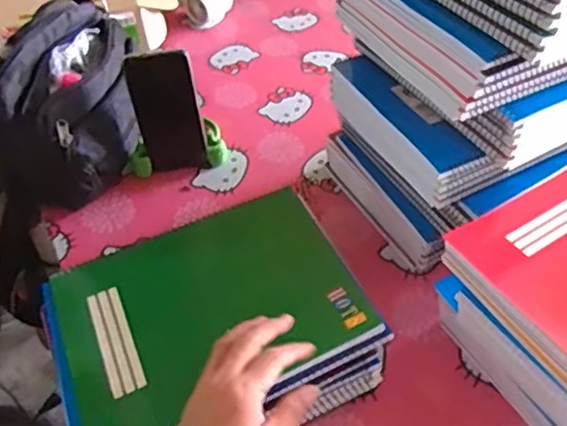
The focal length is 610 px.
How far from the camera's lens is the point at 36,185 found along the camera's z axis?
776mm

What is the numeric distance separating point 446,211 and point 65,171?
0.47m

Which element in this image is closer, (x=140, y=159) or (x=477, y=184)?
(x=477, y=184)

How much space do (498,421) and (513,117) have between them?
10.77 inches

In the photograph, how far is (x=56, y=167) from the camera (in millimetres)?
759

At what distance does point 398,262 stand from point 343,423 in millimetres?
195

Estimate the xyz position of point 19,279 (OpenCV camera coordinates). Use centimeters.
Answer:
(-37.7, 9.4, 93.6)

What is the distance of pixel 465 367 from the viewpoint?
0.58m

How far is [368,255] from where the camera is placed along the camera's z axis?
26.85 inches

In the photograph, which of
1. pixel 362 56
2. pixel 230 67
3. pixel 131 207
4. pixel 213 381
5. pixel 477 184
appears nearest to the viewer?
pixel 213 381

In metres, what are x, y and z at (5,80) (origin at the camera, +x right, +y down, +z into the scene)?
(-0.292, -0.143, 0.672)

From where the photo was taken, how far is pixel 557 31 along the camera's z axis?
420mm

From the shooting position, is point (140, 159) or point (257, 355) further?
point (140, 159)

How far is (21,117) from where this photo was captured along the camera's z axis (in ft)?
2.24

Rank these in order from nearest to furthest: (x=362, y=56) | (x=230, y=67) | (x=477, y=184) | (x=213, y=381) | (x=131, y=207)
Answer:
(x=213, y=381) < (x=477, y=184) < (x=362, y=56) < (x=131, y=207) < (x=230, y=67)

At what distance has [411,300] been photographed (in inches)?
25.25

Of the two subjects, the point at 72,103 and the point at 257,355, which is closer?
the point at 257,355

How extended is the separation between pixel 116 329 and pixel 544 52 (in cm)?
42.1

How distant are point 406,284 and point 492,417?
6.48 inches

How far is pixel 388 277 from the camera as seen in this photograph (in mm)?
663

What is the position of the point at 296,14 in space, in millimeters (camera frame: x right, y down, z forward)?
(26, -364, 1094)

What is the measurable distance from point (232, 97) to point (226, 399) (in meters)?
0.58

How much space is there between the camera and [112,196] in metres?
0.78
